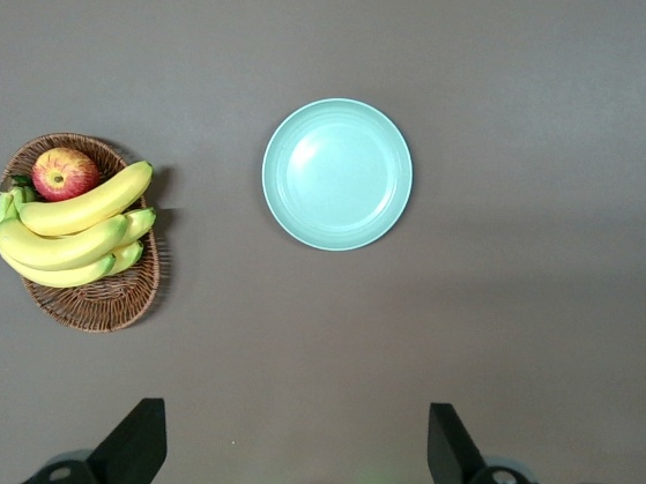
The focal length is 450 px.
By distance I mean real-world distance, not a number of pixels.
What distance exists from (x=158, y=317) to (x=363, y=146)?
388 mm

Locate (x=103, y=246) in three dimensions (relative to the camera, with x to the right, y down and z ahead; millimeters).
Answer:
(-273, 6, 556)

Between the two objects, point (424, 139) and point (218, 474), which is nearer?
point (424, 139)

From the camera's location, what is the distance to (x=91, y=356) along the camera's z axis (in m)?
0.681

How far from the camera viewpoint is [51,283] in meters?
0.580

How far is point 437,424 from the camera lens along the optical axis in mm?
136

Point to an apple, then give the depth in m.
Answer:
(65, 173), 0.566 m

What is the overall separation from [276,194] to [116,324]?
30.1 cm

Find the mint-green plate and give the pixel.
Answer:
(338, 173)

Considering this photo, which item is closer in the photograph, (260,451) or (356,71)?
(356,71)

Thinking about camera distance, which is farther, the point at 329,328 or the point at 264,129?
the point at 329,328

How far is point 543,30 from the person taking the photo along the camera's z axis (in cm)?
57.8

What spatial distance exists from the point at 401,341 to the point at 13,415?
62.8 centimetres

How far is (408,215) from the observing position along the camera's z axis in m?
0.624

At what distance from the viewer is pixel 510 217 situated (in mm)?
619

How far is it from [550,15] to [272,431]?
70.2cm

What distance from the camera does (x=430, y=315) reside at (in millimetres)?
648

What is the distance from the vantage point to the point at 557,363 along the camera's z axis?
0.653 metres

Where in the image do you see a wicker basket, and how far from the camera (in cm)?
(102, 306), 65.5 cm

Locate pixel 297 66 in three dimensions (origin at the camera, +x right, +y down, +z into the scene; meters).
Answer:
(-0.033, -0.231, 0.597)
